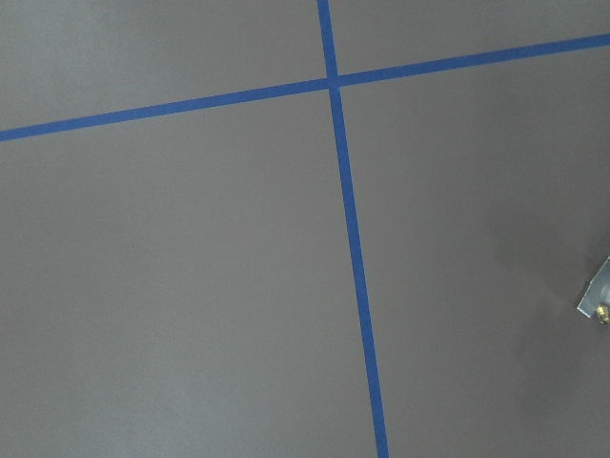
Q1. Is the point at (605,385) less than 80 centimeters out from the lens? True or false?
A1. true

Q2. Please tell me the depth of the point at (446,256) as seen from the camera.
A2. 39.8 centimeters

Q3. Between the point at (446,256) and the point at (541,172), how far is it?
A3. 11.1 centimeters

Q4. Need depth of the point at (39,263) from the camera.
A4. 42.7 centimeters

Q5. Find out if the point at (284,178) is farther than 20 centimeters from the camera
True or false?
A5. true

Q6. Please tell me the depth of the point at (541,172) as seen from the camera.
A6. 39.0 centimeters

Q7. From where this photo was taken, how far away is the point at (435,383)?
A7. 40.2 centimeters

